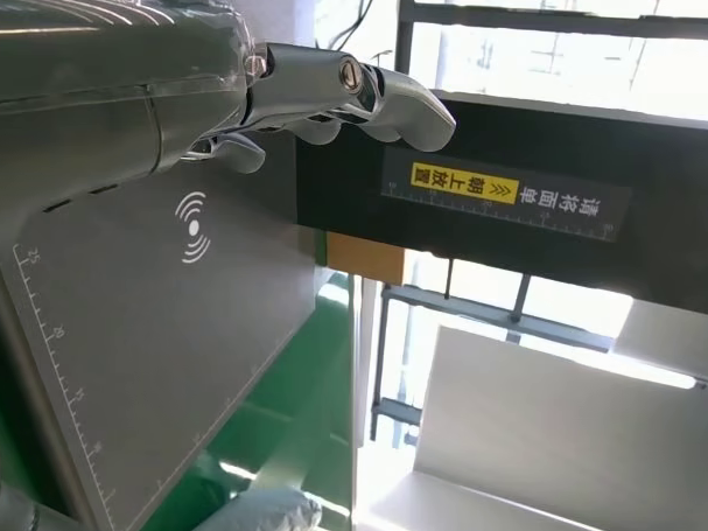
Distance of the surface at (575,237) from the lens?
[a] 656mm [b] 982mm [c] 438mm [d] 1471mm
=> [c]
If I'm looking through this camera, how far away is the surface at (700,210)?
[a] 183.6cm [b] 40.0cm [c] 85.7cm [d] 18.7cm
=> [b]
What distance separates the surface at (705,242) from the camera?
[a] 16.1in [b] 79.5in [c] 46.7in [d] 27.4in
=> [a]
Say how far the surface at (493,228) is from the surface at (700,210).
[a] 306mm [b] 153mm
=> [b]
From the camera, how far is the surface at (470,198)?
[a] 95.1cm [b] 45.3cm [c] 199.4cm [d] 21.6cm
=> [b]
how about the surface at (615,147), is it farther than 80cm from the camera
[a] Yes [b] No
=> [b]
